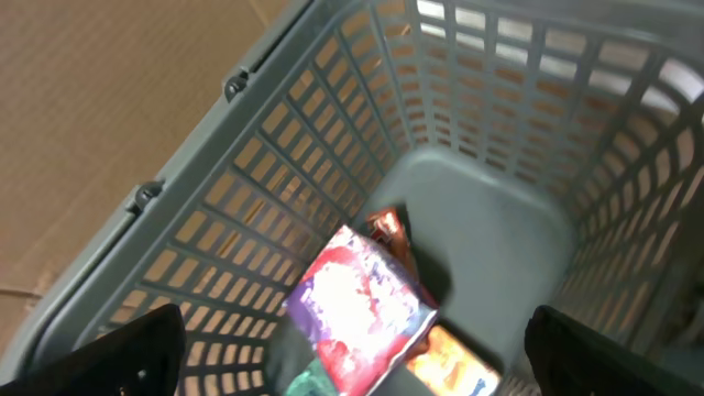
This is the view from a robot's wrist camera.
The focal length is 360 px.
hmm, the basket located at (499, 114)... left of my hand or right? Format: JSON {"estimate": "right"}
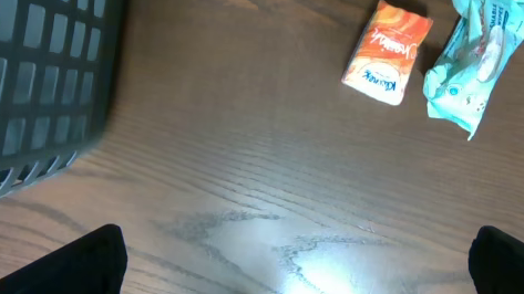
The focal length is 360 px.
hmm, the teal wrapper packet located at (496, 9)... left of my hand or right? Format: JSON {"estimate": "right"}
